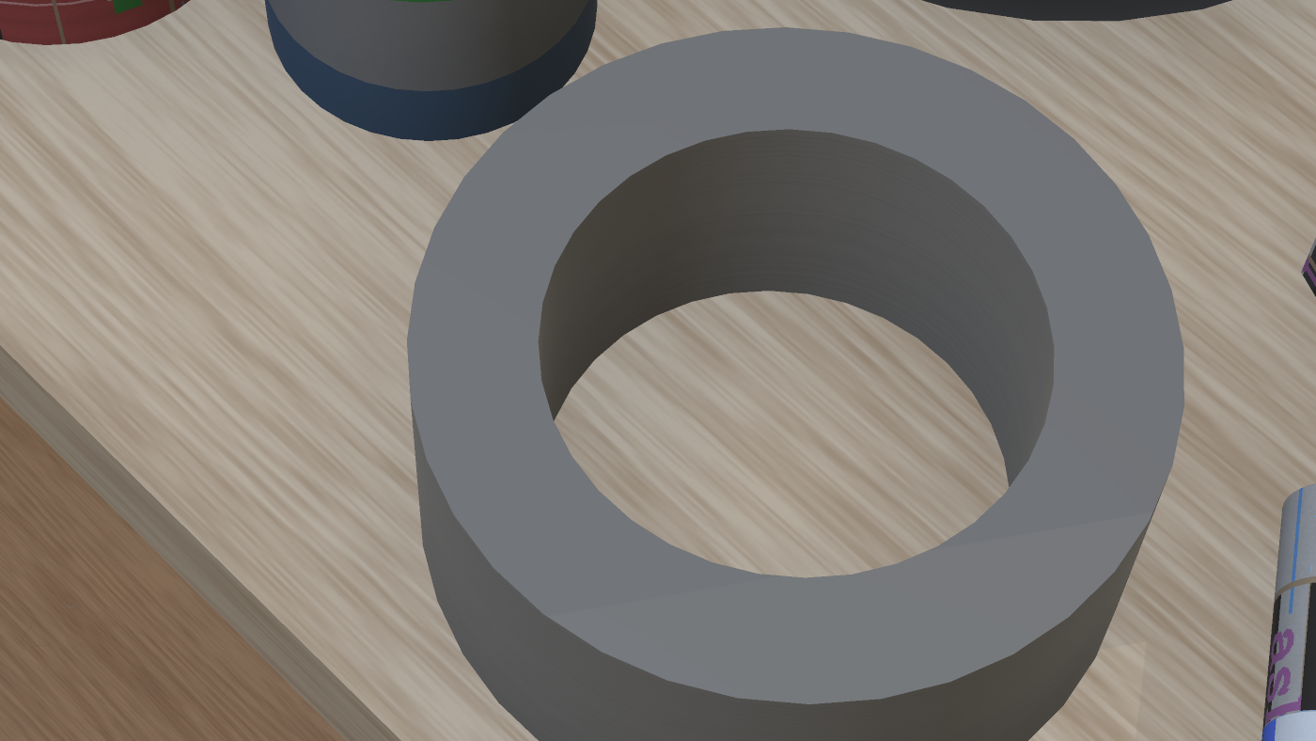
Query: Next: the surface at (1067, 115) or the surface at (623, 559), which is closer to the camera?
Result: surface at (623, 559)
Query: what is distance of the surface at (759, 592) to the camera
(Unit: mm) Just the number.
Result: 415
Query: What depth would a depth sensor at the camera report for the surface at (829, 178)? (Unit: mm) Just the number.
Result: 465
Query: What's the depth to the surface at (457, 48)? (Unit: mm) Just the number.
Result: 486
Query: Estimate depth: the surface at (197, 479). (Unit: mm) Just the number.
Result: 475
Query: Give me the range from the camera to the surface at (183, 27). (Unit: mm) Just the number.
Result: 519
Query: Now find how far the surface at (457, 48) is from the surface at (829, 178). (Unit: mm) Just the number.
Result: 67
